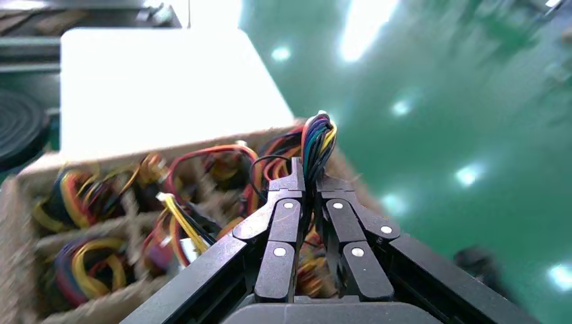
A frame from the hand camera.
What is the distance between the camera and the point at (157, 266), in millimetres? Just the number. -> 304
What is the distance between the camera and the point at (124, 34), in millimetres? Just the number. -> 911
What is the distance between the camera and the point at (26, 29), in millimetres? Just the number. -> 1265
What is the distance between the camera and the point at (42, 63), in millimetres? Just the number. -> 1204
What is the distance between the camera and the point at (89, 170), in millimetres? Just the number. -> 346
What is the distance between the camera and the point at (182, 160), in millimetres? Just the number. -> 394
